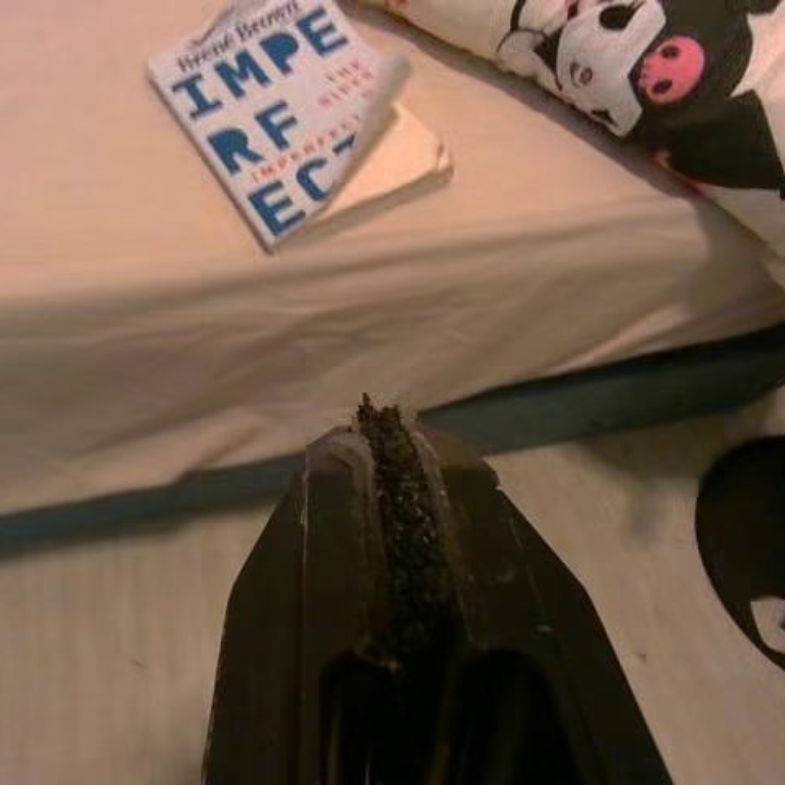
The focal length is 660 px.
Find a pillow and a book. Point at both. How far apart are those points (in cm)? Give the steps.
Pillow: pixel (715, 85), depth ≈ 40.2 cm
Book: pixel (282, 97), depth ≈ 42.4 cm
Difference across the image ≈ 26.8 cm
Depth difference = 42.4 − 40.2 = 2.2 cm
Straight-line distance = √(difference across the image² + depth difference²) = √(26.8² + 2.2²) = 26.9 cm
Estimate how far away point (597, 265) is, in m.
0.461
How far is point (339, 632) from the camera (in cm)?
6.2
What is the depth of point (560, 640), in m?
0.064
